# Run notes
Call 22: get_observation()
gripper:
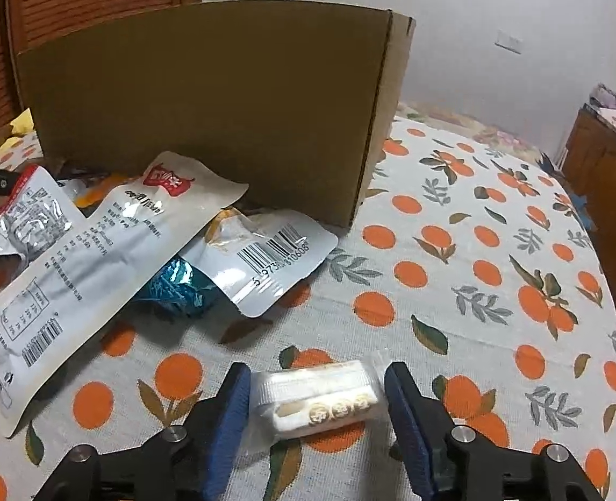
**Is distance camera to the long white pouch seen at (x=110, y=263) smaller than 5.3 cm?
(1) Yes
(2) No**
(2)

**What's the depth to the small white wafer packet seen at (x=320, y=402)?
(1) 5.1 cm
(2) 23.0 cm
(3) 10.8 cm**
(3)

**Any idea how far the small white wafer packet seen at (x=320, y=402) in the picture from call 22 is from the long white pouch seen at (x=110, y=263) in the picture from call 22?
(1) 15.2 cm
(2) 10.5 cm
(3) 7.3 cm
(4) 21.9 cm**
(2)

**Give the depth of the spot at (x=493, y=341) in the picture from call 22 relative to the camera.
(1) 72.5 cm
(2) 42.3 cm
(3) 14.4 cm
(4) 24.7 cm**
(3)

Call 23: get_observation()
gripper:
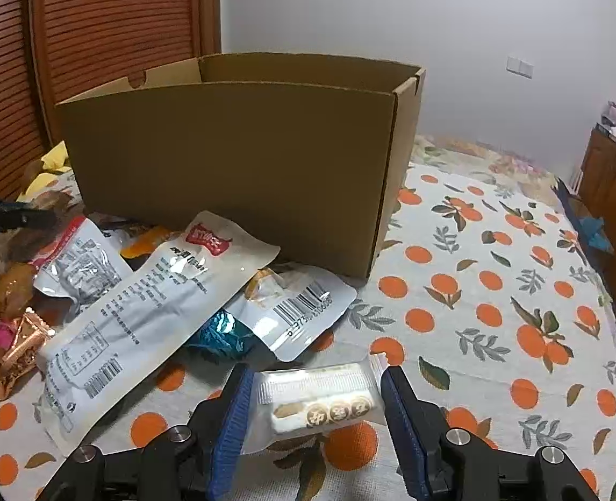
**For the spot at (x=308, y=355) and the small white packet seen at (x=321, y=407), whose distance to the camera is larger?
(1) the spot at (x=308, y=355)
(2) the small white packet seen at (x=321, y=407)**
(1)

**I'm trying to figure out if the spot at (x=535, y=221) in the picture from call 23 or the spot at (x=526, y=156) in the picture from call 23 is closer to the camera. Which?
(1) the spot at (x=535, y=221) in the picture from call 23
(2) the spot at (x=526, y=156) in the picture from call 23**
(1)

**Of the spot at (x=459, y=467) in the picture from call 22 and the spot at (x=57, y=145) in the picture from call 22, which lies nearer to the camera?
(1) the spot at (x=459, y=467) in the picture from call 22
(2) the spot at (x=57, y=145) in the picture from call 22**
(1)

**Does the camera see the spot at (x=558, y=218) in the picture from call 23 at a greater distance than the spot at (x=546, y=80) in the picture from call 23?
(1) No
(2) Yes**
(1)

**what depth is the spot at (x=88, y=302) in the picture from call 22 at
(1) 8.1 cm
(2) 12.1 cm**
(2)

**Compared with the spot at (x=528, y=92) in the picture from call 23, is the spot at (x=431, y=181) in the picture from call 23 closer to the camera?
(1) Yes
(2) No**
(1)

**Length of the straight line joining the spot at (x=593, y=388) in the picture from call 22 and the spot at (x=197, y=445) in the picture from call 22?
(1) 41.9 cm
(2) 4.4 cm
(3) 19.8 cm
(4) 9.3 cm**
(3)

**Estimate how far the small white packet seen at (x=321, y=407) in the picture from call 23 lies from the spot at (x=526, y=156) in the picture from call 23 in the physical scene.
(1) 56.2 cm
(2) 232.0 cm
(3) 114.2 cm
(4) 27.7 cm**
(2)

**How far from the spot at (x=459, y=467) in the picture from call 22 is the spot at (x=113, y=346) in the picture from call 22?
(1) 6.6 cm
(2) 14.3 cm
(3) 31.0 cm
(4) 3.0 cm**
(2)

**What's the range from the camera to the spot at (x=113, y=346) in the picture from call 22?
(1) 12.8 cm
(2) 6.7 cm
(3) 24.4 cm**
(1)

